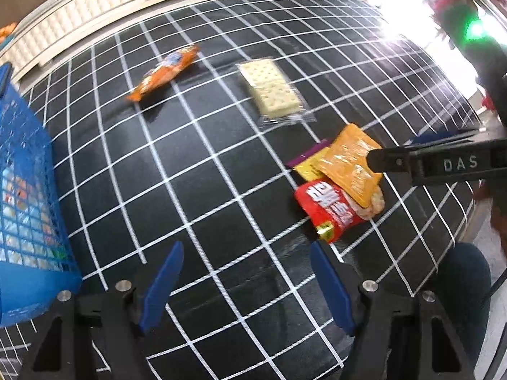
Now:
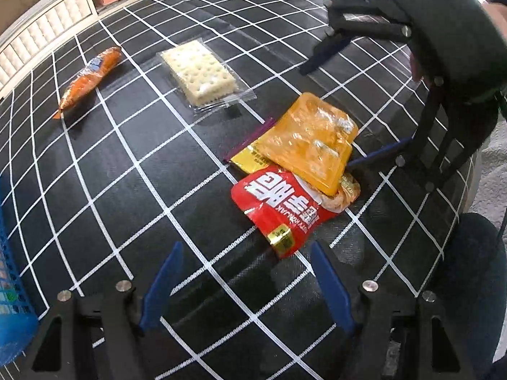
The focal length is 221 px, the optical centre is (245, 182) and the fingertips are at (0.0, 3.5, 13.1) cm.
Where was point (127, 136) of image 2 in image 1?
[204, 130]
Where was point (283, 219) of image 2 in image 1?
[329, 217]
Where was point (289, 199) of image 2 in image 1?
[335, 203]
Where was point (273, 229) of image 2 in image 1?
[321, 223]
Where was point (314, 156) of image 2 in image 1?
[355, 177]
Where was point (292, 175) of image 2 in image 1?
[338, 187]
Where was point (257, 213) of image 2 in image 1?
[312, 210]
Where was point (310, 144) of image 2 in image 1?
[353, 167]
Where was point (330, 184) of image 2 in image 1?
[364, 199]
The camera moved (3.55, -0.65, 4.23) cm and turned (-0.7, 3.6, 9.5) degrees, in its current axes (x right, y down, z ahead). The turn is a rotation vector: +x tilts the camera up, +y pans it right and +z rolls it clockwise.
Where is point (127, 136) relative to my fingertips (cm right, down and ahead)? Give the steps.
In image 1: (204, 130)
Lens distortion: too large to triangulate
Estimated depth ~ 15.4 cm
Right of the camera ~ -9.3 cm
Down from the camera ~ -3.7 cm
Offset = (right, down, depth) - fingertips = (-9.3, -3.7, 15.4) - (0.0, 3.5, 13.1) = (-9.3, -7.2, 2.3) cm
Between the fingers? no
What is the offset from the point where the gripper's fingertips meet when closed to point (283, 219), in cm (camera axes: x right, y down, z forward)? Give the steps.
In image 1: (329, 217)
Lens distortion: too large to triangulate
Estimated depth ~ 12.6 cm
Right of the camera = (x - centre x) * depth / focal length = (283 - 245) * 12.6 / 221 = 2.2 cm
Down from the camera = (y - centre y) * depth / focal length = (219 - 182) * 12.6 / 221 = 2.1 cm
Offset = (right, down, depth) - fingertips = (2.2, 2.1, 12.6) - (0.0, 3.5, 13.1) = (2.2, -1.4, -0.5) cm
Between the fingers? maybe
